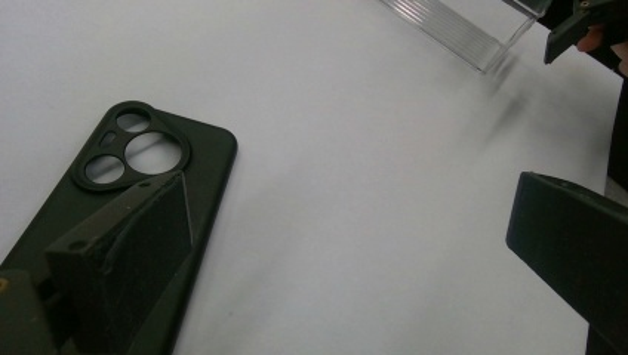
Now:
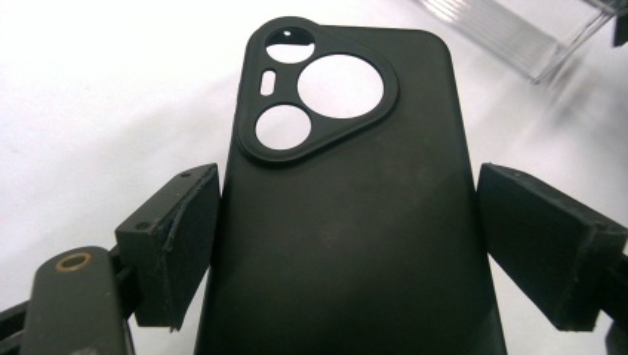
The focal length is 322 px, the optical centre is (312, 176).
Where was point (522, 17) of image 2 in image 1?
[471, 21]
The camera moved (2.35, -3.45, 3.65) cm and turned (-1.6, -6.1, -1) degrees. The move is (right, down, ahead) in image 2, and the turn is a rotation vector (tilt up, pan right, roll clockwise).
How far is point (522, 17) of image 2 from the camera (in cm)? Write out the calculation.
In image 1: (471, 21)
Lens distortion: small
Corrected for the turn = (471, 21) rotated by (1.6, 6.1, 1) degrees = (522, 3)
Disparity in y = 3 − 17 = -14 px
Pixels from centre = 3 − 176 = -173 px
Depth = (focal length × move down − pixels from centre × move ahead) ÷ disparity = (322 × (-3.45) − (-173) × 3.65) ÷ (-14) = (-1110.9 − (-631.45)) ÷ (-14) = -479.45 ÷ (-14) = 34.2 cm
